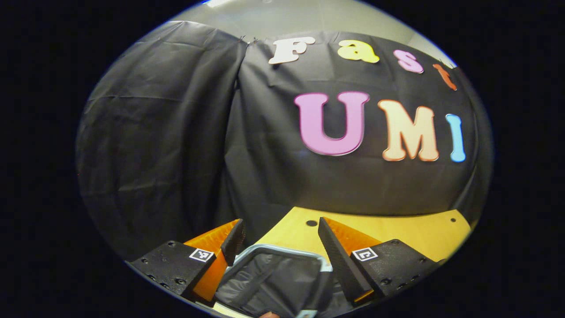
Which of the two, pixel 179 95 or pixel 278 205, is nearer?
pixel 179 95

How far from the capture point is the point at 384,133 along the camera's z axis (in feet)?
1.58

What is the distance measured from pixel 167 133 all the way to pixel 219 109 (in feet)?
1.10

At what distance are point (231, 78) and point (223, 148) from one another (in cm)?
49.7

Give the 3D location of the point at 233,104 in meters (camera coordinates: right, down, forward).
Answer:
(-0.308, -0.407, 0.782)

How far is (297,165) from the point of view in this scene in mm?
682

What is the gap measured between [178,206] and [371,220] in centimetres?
97.1

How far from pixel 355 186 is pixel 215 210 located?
0.80 metres

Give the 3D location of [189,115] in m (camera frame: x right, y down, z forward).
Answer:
(-0.456, -0.258, 0.551)

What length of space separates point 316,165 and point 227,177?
52.2cm

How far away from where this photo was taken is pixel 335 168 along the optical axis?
1.974 feet

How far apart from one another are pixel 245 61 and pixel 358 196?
1.12 meters

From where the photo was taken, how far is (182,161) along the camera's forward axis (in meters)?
0.56

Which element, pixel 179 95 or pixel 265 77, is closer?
pixel 179 95

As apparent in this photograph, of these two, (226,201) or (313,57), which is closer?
(313,57)

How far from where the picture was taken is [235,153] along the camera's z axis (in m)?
0.79

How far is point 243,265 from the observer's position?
0.979 feet

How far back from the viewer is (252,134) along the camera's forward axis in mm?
766

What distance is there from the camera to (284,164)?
714 millimetres

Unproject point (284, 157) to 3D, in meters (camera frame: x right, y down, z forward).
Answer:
(0.010, -0.026, 0.706)

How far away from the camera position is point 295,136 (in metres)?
0.66
